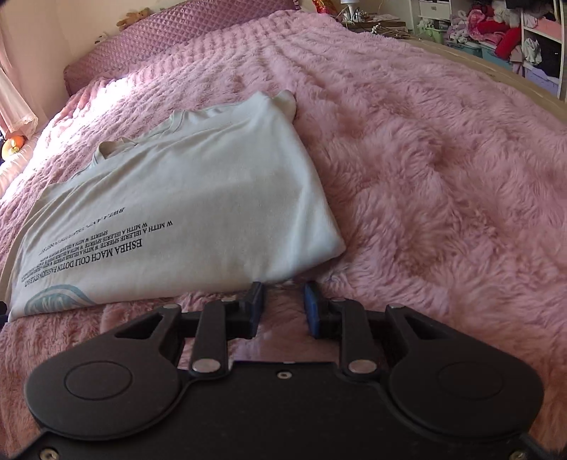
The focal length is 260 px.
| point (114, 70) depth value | 55.6 in |
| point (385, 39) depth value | 24.4 in |
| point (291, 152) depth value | 7.6 in |
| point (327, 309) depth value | 3.8 in |
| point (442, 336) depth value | 2.5 in |
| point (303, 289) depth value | 5.1 in |
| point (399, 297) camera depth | 4.2 in |
